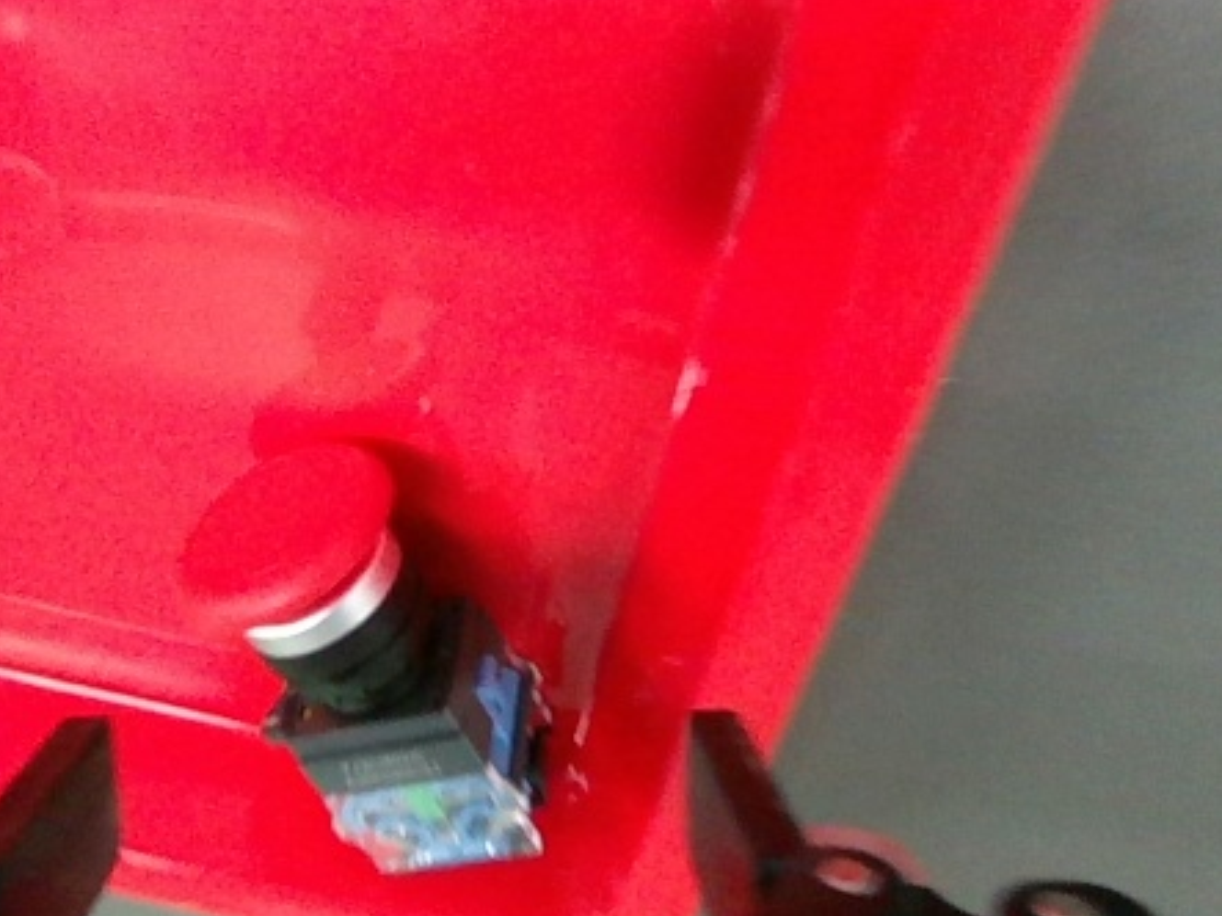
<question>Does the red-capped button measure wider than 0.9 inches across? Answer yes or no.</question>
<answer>Yes.</answer>
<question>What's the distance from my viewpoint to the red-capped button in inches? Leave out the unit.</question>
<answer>6.6</answer>
